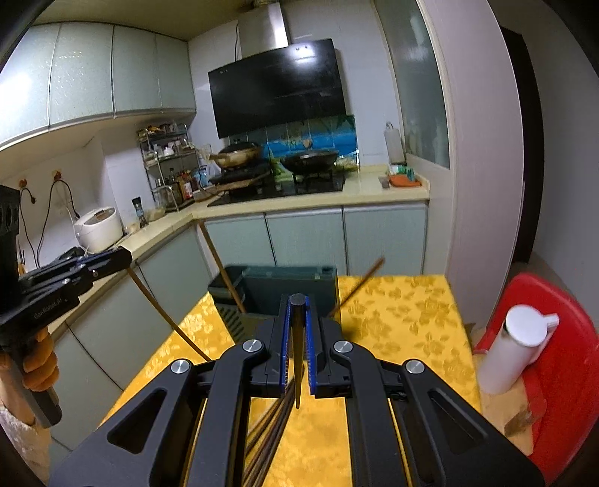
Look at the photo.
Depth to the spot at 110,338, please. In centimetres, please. The depth of the spot at 110,338 is 61.8 centimetres.
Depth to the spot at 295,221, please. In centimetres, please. The depth of the spot at 295,221 is 105.0 centimetres.
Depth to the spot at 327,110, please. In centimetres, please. The depth of the spot at 327,110 is 115.8 centimetres.
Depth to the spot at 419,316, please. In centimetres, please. The depth of the spot at 419,316 is 41.8 centimetres.
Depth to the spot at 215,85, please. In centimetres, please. The depth of the spot at 215,85 is 118.3 centimetres.
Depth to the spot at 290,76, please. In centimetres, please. The depth of the spot at 290,76 is 109.3 centimetres.
